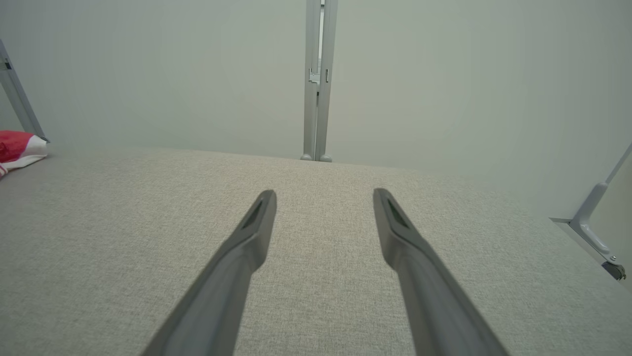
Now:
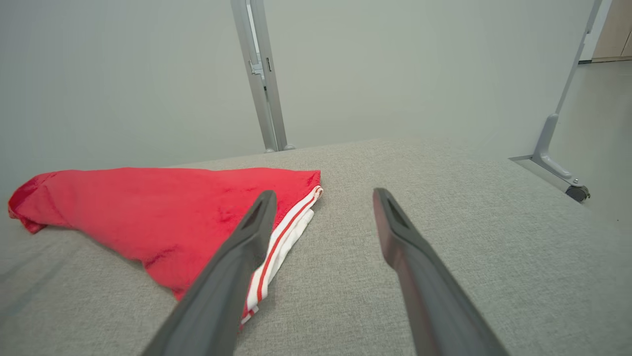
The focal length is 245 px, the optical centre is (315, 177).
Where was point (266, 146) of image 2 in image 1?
[305, 151]
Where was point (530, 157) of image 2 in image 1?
[568, 221]
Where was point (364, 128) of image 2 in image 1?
[404, 155]
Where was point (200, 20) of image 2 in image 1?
[273, 21]
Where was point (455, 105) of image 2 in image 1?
[503, 152]
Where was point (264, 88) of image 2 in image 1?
[317, 93]
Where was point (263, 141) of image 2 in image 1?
[303, 146]
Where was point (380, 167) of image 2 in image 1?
[424, 202]
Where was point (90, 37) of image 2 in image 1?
[170, 17]
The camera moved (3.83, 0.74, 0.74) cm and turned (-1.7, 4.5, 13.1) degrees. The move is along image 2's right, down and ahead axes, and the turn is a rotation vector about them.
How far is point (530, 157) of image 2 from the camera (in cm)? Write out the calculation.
Match in image 1: (568, 221)
Lens distortion: too large to triangulate
Depth by eye ≈ 93.7 cm
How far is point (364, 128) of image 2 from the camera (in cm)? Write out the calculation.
Match in image 1: (404, 155)
Lens distortion: small
Corrected for the turn = (404, 155) rotated by (1.7, -4.5, -13.1) degrees = (375, 131)
Shift in x = 375 - 364 = 11 px
Pixels from centre = 375 - 315 = 60 px
Depth = (focal length · move right - pixels from centre · move ahead) / shift = (245 · 3.83 - 60 · 0.74) / 11 = (938.35 - 44.4) / 11 = 893.95 / 11 = 81.3 cm
